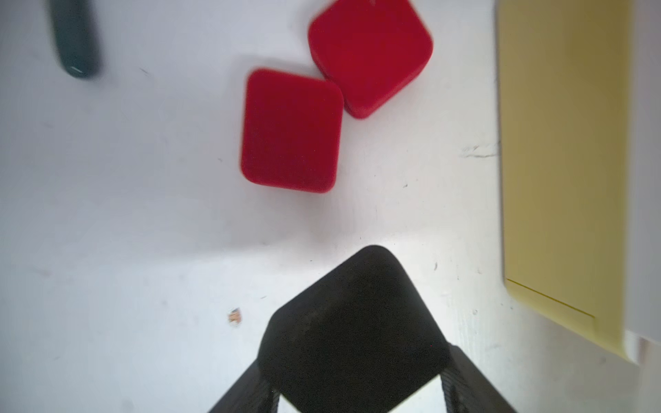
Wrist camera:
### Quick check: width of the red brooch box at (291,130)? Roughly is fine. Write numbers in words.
six centimetres

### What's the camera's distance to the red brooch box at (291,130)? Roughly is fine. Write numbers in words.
thirteen centimetres

